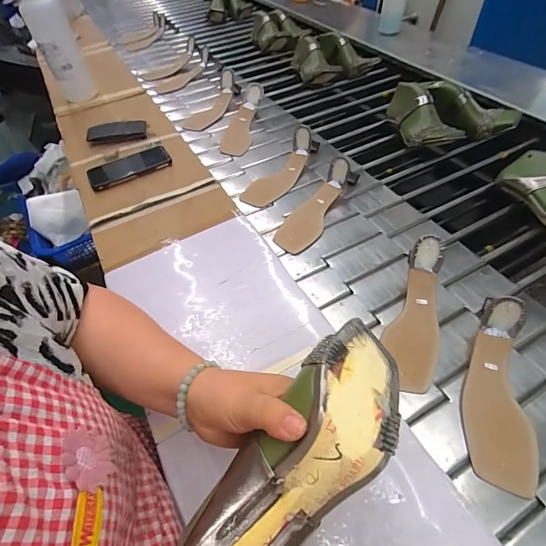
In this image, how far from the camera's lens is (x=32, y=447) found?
18.9 centimetres

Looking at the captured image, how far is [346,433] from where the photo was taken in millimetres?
228

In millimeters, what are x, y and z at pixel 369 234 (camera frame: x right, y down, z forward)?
(175, -69, 612)

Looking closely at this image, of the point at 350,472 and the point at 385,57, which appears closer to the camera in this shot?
the point at 350,472

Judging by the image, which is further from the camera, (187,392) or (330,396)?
(187,392)

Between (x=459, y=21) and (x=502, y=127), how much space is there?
0.879 m

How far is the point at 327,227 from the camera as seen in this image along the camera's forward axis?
2.066 ft

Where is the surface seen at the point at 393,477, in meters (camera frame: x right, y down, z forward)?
(0.119, 0.201, 0.332)

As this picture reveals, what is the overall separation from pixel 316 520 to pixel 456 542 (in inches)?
6.79

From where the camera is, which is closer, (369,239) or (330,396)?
(330,396)

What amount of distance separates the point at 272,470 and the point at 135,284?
0.364m

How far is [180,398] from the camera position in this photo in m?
0.292

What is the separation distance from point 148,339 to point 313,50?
3.384ft

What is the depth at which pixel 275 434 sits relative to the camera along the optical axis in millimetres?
232

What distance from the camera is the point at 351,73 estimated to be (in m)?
1.016

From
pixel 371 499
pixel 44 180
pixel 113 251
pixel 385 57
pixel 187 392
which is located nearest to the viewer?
pixel 187 392

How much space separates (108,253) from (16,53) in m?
1.652

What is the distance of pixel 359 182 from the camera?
0.701 metres

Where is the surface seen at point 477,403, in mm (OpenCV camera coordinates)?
(252, 162, 418)

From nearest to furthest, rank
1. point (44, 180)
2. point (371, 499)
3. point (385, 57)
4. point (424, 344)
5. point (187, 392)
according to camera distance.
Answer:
1. point (187, 392)
2. point (371, 499)
3. point (424, 344)
4. point (44, 180)
5. point (385, 57)

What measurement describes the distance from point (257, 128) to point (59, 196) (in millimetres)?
516

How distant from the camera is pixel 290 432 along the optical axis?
0.228 m

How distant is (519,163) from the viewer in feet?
2.149
